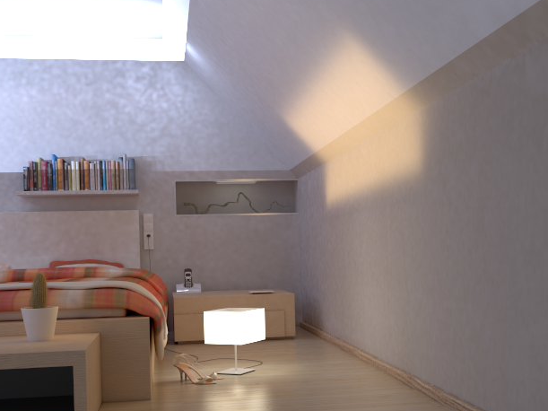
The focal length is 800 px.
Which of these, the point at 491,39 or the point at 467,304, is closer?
the point at 491,39

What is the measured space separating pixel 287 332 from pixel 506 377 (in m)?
3.16

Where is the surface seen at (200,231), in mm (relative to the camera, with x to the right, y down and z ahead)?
(-602, 219, 6555)

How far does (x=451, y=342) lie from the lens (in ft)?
10.2

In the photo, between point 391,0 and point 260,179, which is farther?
point 260,179

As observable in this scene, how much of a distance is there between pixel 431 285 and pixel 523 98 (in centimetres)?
110

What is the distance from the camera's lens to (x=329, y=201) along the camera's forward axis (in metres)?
5.40

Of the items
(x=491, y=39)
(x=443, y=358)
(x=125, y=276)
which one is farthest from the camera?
(x=125, y=276)

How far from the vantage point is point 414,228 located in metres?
3.55

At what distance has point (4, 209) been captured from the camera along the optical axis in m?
6.36

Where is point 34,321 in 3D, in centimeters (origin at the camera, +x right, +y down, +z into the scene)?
(-94, 46, 315)

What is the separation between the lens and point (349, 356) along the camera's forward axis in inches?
183

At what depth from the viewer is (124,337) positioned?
3.46 meters

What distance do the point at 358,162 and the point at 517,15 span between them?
7.45 feet

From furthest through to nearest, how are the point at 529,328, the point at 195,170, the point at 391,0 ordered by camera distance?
1. the point at 195,170
2. the point at 391,0
3. the point at 529,328

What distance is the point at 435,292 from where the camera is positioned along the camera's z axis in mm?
3281

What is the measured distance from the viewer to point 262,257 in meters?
6.61

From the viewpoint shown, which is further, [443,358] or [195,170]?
[195,170]

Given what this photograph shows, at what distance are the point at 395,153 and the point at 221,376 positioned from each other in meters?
1.44

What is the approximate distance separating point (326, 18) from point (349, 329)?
2.08 metres

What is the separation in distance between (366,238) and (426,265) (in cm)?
104

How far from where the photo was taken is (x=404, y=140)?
3705mm

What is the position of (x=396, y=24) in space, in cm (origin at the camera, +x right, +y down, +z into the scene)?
(46, -68, 303)
